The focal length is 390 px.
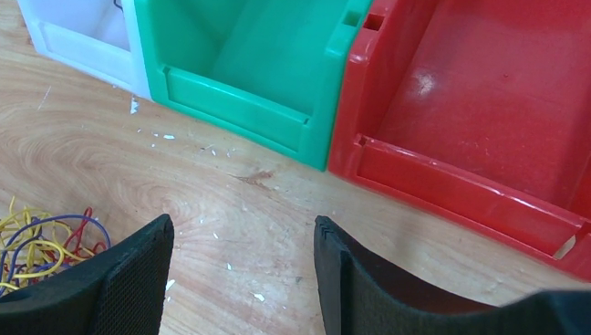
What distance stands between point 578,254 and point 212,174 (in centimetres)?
19.1

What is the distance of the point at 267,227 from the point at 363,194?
60mm

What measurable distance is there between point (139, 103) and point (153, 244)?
7.75 inches

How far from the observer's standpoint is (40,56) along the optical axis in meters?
0.323

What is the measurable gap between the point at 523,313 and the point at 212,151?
23.3 cm

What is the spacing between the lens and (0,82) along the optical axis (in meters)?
0.329

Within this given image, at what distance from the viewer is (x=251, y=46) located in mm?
266

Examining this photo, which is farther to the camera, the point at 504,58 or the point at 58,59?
the point at 58,59

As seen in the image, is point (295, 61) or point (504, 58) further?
point (295, 61)

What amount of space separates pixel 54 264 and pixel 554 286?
0.933 feet

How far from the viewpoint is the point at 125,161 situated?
274 millimetres

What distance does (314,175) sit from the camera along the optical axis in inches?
9.32

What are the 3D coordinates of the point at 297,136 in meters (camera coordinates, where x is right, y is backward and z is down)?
(0.001, -0.203, -0.016)

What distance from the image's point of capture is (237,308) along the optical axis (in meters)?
0.228

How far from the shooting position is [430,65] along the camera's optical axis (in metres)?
0.233

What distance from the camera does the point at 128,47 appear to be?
29.3 cm

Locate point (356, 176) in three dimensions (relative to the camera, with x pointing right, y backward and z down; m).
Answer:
(0.029, -0.196, 0.005)

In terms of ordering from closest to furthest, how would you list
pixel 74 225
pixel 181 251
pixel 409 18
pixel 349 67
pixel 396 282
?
pixel 396 282, pixel 349 67, pixel 409 18, pixel 181 251, pixel 74 225

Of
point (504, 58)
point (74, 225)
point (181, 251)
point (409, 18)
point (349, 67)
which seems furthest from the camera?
point (74, 225)

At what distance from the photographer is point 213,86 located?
21.5 centimetres

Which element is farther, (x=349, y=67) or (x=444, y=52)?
(x=444, y=52)

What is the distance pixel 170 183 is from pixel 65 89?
0.446 feet

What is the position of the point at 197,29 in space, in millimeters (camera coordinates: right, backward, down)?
(-61, -240, -85)
